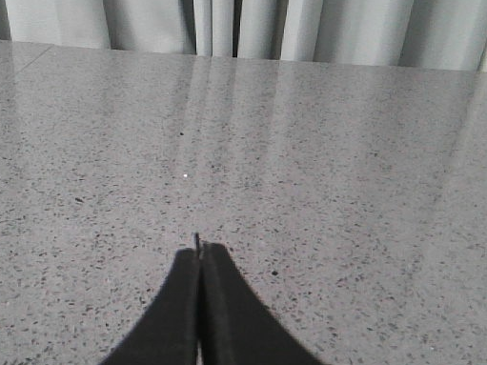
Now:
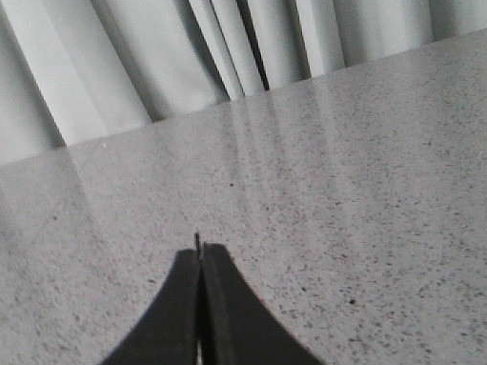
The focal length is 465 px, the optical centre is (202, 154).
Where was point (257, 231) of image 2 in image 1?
[198, 184]
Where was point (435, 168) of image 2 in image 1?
[375, 177]
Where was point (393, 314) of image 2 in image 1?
[310, 294]
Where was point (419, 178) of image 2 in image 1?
[360, 182]
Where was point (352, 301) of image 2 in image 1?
[274, 273]
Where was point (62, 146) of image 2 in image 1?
[7, 39]
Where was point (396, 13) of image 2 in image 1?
[377, 28]
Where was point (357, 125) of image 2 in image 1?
[314, 117]
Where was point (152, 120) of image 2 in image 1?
[112, 46]
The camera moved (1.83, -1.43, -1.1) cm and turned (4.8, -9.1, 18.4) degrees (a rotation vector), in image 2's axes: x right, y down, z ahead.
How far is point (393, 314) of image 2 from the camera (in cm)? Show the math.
Same point in image 1: (310, 294)
Lens distortion: small
Corrected for the turn = (310, 294) rotated by (-4.8, 9.1, -18.4) degrees = (444, 289)
Shift in x = 444 - 393 = 51 px
Pixels from centre = 444 - 202 = 242 px
Depth = (focal length * move right - pixels from centre * move ahead) / shift = (465 * 1.83 - 242 * (-1.1)) / 51 = (850.95 - (-266.2)) / 51 = 1117.15 / 51 = 21.9 cm
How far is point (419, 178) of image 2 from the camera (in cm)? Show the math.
Same point in image 1: (360, 182)
Lens distortion: small
Corrected for the turn = (360, 182) rotated by (-4.8, 9.1, -18.4) degrees = (455, 156)
Shift in x = 455 - 419 = 36 px
Pixels from centre = 455 - 202 = 253 px
Depth = (focal length * move right - pixels from centre * move ahead) / shift = (465 * 1.83 - 253 * (-1.1)) / 36 = (850.95 - (-278.3)) / 36 = 1129.25 / 36 = 31.4 cm
